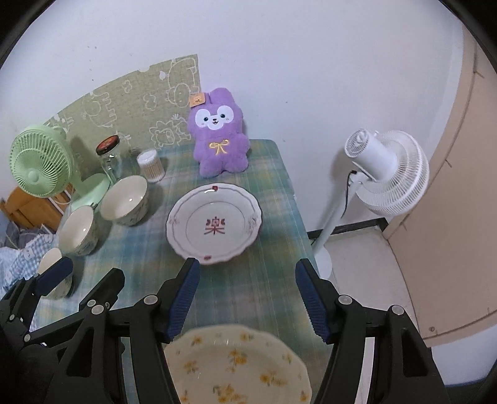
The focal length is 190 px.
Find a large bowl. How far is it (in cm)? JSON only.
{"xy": [125, 204], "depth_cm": 38.2}
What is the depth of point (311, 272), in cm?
9.6
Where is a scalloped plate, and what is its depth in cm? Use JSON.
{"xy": [216, 220], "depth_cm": 37.0}
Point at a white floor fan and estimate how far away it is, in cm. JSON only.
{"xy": [390, 180], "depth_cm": 43.9}
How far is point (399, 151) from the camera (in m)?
0.418
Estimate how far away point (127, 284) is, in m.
0.296
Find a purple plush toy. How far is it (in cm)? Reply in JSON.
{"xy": [214, 122], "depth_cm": 40.0}
